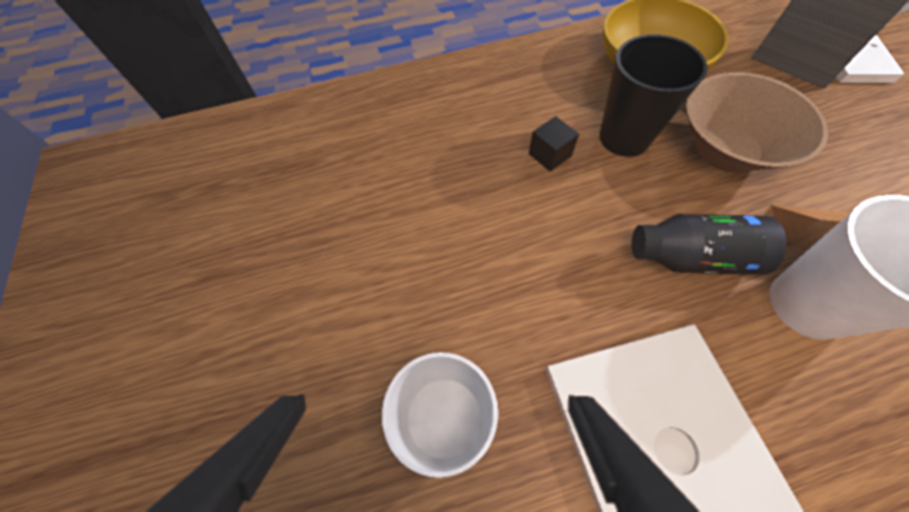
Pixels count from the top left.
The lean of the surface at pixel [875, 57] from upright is 90°.
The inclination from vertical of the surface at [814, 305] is 8°.
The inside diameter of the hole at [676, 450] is 1.2 inches.
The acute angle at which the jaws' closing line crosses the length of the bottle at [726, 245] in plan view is 3°.
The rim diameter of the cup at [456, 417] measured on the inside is 2.7 inches.
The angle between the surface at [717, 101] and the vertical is 35°.
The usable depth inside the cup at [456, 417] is 1.9 inches.
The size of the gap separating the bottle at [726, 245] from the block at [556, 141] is 4.0 inches.
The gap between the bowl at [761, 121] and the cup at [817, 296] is 2.9 inches.
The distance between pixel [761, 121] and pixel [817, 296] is 8.4 inches.
